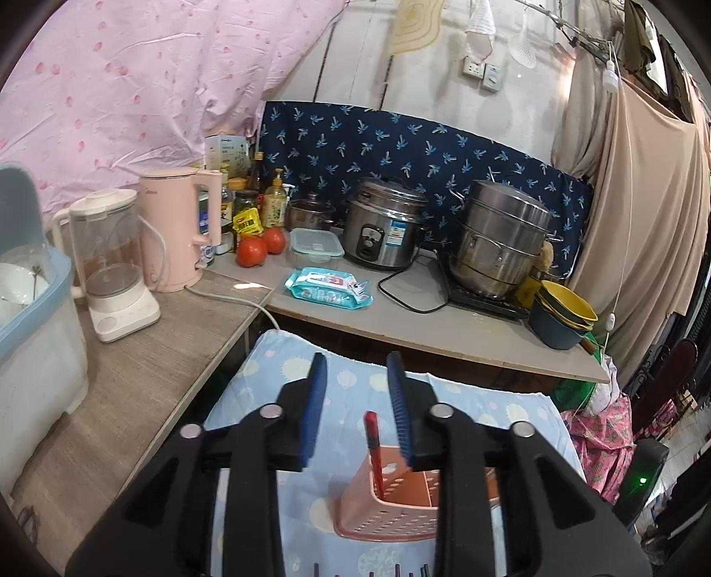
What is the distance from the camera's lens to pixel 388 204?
2.508 feet

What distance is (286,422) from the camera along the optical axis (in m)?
0.07

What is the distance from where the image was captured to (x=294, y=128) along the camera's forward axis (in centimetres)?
94.4

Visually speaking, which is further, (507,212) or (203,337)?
(507,212)

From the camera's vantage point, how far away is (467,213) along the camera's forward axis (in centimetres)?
73.8

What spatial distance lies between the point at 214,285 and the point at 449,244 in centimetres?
91.4

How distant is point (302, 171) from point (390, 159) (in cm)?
36.6

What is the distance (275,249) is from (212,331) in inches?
16.20

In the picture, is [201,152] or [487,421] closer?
[487,421]

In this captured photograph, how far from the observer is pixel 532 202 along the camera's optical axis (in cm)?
61.0

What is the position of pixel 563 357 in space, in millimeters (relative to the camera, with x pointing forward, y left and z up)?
(642, -637, -213)

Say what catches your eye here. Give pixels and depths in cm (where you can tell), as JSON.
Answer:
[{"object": "holder", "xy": [382, 502], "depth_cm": 16.1}, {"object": "rice cooker", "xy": [382, 227], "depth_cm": 77.7}, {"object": "blender", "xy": [111, 266]}, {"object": "pink kettle", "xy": [178, 231], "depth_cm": 43.8}, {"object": "blue-lidded bin", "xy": [31, 302]}, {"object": "red chopstick", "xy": [373, 448]}]

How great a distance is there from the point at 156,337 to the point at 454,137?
3.539 feet

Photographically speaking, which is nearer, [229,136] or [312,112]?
[229,136]

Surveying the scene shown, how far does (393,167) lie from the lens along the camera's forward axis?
3.162 feet

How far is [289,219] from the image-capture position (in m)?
0.95

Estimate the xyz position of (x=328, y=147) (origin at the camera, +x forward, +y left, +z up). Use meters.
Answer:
(0.968, 0.108, 0.552)

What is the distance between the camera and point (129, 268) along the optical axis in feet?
1.21
